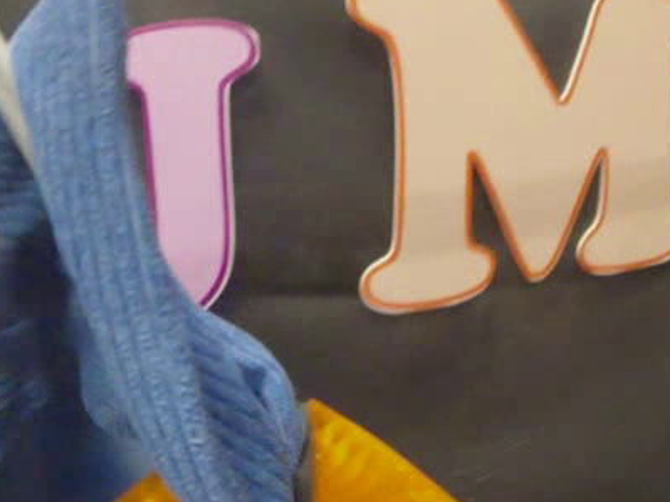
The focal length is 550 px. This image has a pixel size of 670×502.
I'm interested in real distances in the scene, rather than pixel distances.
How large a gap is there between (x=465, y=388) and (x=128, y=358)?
0.41 meters

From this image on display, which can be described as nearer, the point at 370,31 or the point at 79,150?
the point at 79,150

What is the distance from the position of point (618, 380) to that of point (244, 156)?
423mm

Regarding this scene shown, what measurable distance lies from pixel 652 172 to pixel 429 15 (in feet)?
0.87

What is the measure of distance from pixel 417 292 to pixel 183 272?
0.18 metres

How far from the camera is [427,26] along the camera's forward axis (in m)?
0.37

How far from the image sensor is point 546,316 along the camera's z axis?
17.57 inches

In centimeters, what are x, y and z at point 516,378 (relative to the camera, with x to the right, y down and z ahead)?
(16.3, 13.2, 45.1)

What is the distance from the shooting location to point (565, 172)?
41.6cm

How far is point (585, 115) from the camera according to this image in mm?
409

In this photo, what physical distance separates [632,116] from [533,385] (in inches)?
11.24

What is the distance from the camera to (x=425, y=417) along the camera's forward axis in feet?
1.46

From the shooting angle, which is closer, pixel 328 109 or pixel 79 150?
pixel 79 150

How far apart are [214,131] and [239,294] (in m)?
0.15

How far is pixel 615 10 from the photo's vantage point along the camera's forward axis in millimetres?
402

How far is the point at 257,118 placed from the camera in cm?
39.2

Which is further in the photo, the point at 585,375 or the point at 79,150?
the point at 585,375

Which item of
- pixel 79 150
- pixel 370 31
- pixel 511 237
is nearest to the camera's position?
pixel 79 150

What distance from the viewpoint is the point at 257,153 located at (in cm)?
39.7

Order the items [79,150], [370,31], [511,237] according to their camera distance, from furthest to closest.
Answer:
[511,237] → [370,31] → [79,150]

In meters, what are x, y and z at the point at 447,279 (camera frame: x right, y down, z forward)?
(0.090, 0.027, 0.422)

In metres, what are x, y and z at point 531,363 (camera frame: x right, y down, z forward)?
(0.176, 0.118, 0.451)

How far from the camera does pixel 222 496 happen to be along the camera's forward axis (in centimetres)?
8.2
